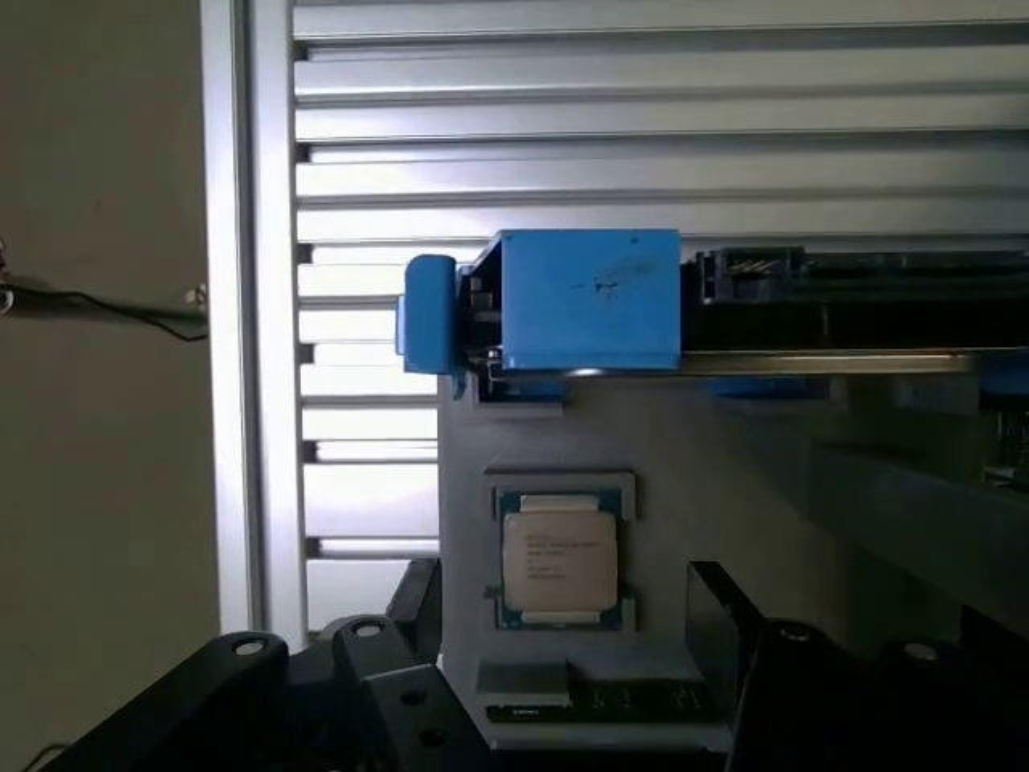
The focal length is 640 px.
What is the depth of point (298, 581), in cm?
25.5
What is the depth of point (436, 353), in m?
0.085
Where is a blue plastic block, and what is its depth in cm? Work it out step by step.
Position in the image: (587, 296)
Opposite edges: (502, 299), (679, 299)
Size in pixels = 679 - 502 = 177 px
Physical size: about 2.5 cm
Depth = focal length * physical size / size in pixels = 640 * 2.5 / 177 = 9.0 cm
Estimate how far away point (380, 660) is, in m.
0.093
